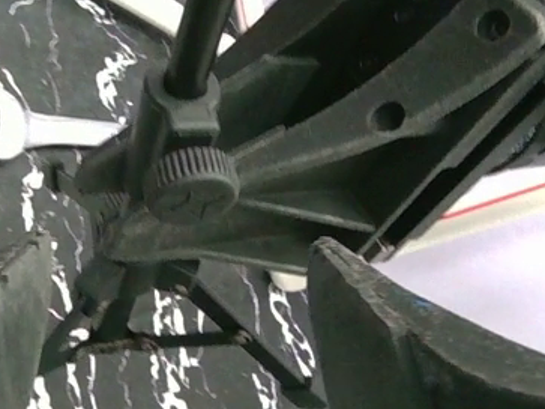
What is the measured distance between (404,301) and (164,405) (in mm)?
328

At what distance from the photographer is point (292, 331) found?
55.2 cm

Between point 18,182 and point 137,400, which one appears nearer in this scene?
point 18,182

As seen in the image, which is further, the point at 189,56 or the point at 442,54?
the point at 442,54

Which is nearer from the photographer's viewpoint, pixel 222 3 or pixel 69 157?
pixel 222 3

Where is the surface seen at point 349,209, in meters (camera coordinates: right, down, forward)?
(0.022, 0.001, 0.195)

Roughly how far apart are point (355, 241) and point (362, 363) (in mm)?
104

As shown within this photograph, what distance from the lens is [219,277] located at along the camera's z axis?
493 mm

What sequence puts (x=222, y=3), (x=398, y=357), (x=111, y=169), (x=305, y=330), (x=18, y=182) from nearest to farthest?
(x=398, y=357) → (x=222, y=3) → (x=111, y=169) → (x=18, y=182) → (x=305, y=330)

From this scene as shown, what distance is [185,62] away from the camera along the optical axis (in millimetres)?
140

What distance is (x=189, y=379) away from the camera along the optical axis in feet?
1.41

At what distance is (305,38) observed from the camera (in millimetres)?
186

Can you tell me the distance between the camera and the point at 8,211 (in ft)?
1.14

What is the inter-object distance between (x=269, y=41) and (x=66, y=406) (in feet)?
0.81

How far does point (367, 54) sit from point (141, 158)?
7.9 centimetres

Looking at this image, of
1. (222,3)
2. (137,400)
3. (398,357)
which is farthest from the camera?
(137,400)

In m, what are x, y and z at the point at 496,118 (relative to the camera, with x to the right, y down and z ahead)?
(0.057, -0.023, 0.176)

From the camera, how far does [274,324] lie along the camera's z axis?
0.53 metres

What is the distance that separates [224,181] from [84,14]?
0.36 m

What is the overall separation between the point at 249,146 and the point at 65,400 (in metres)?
0.24

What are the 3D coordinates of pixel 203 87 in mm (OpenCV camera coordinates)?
(-16, -27, 148)

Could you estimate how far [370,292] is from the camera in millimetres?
109

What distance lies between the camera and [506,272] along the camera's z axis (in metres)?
0.61
